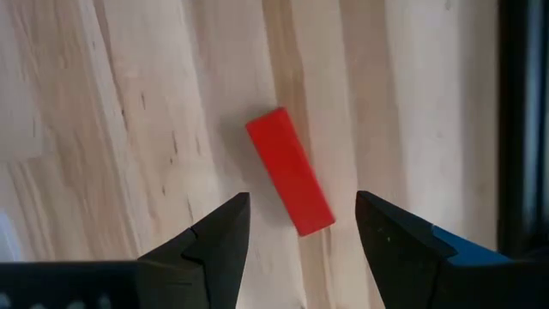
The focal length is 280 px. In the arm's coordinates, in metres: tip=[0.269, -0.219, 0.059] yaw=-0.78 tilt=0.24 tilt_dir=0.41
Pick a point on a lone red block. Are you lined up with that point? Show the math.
Lone red block: at (290, 172)
Spot straight below the gripper: (289, 173)
Offset right in the picture ≈ 0.000 m
Offset up in the picture ≈ 0.001 m
Picture right, in the arm's axes = (cos(yaw), sin(yaw)) = (cos(-0.78), sin(-0.78)) = (0.711, -0.703)
Picture up, in the arm's axes = (-sin(yaw), cos(yaw)) = (0.703, 0.711)
Move = offset right * picture right + offset up * picture up = 0.000 * (0.711, -0.703) + 0.001 * (0.703, 0.711) = (0.001, 0.001) m
Target = tip + move = (0.269, -0.219) + (0.001, 0.001) = (0.270, -0.218) m
Distance to move = sqrt(0.001^2 + 0.001^2) = 0.001 m
Lined up (within 0.02 m)? 0.001 < 0.02, so yes
